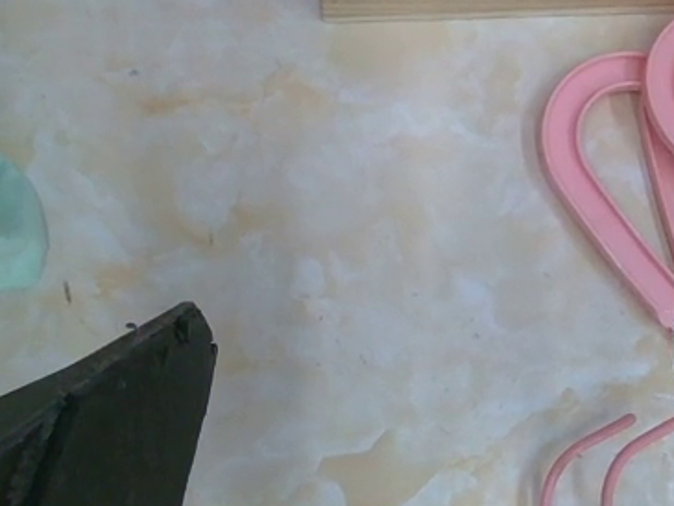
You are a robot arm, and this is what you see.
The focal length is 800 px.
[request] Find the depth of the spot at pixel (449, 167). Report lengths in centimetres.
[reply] 32.2 centimetres
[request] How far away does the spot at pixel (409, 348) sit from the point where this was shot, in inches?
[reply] 12.1 inches
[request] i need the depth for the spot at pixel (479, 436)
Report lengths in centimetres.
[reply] 30.1 centimetres
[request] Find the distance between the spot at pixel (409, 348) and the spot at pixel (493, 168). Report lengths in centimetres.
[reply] 8.1 centimetres
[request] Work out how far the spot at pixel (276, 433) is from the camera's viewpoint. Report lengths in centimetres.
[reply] 30.4 centimetres
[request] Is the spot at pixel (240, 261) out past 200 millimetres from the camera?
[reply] Yep
